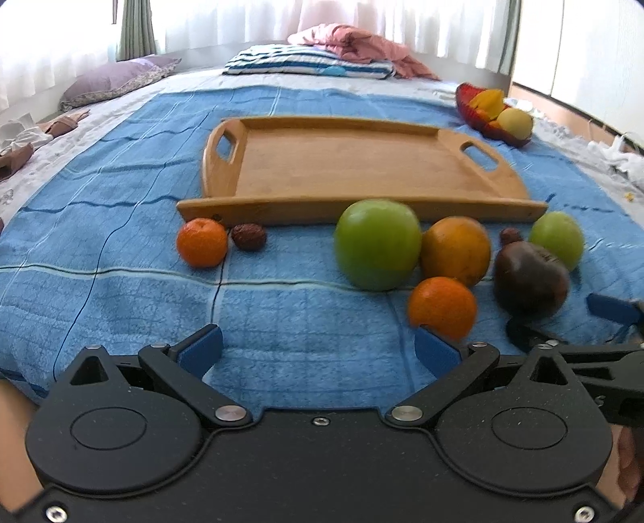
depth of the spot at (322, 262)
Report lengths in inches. 8.2in
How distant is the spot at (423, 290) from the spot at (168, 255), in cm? 17.5cm
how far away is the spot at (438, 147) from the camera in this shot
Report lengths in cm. 41.2cm
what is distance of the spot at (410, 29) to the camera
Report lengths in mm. 1341mm
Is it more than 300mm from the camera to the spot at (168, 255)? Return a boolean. false
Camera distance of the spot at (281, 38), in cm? 135.6cm
